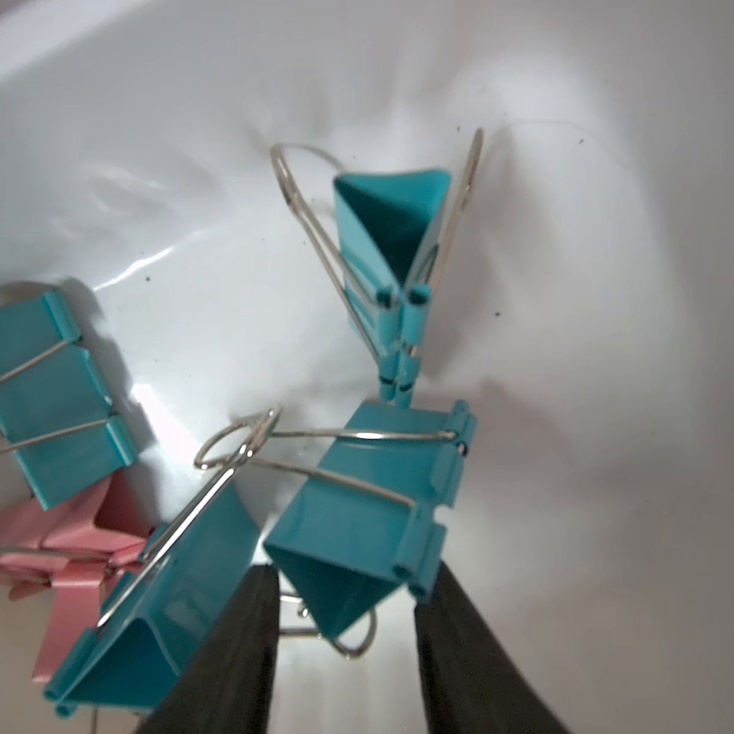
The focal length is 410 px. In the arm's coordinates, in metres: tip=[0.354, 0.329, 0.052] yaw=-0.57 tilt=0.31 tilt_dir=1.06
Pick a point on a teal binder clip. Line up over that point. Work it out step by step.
Teal binder clip: at (356, 539)
Going straight down, the gripper lands at: (343, 596)
Offset right in the picture ≈ 0.003 m
Offset up in the picture ≈ 0.022 m
Picture right, in the arm's axes = (cos(yaw), sin(yaw)) = (cos(-0.57), sin(-0.57)) = (0.842, -0.540)
Picture up, in the arm's axes = (-sin(yaw), cos(yaw)) = (0.540, 0.842)
Move = offset right · picture right + offset up · picture up = 0.003 · (0.842, -0.540) + 0.022 · (0.540, 0.842) = (0.014, 0.017) m
New position = tip + move = (0.354, 0.329) + (0.014, 0.017) = (0.368, 0.346) m
Length of the move = √(0.014² + 0.017²) = 0.022 m
Lined up already (within 0.02 m)? 0.022 ≥ 0.02, so no
